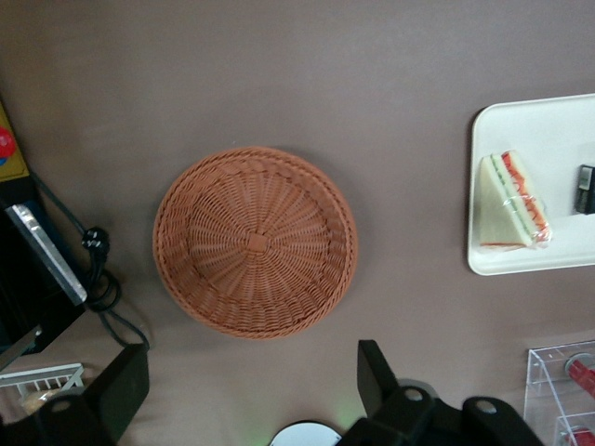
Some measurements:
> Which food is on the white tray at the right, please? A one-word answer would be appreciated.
Sandwich
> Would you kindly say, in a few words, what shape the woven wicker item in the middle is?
Round and shallow
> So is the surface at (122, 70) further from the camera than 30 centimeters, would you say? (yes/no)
Yes
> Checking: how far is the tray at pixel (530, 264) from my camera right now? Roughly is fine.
I'd estimate 59 centimeters.
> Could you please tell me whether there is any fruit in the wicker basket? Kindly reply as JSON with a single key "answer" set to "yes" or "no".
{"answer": "no"}
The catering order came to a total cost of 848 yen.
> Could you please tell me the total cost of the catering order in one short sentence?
The catering order cost 848 yen.
